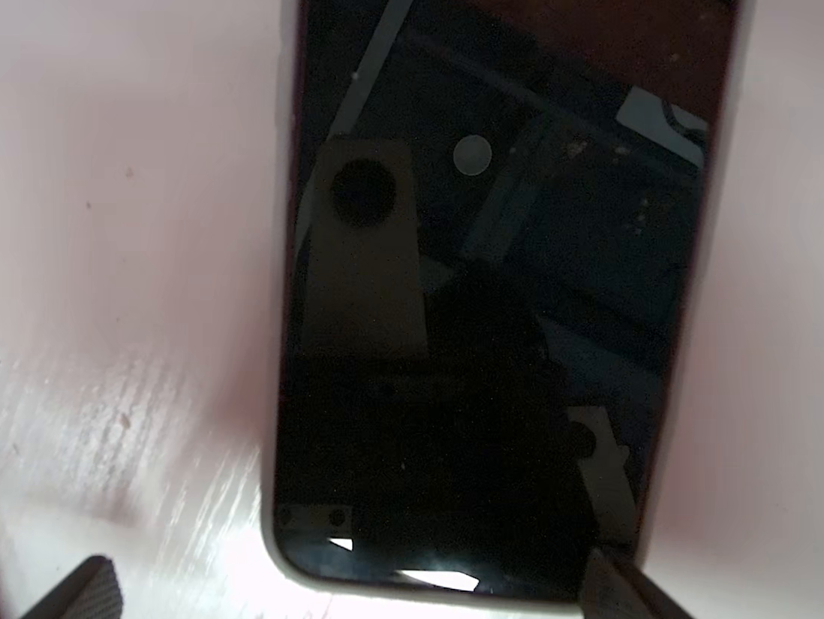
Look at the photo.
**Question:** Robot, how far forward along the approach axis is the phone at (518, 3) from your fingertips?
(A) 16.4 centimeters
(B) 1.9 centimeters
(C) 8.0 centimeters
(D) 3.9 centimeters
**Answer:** D

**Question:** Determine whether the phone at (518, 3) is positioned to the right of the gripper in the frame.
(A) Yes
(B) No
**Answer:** A

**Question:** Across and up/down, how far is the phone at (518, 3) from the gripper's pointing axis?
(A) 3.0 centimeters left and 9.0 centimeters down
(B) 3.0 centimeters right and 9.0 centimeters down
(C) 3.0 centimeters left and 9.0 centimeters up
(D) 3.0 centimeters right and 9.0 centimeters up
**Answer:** D

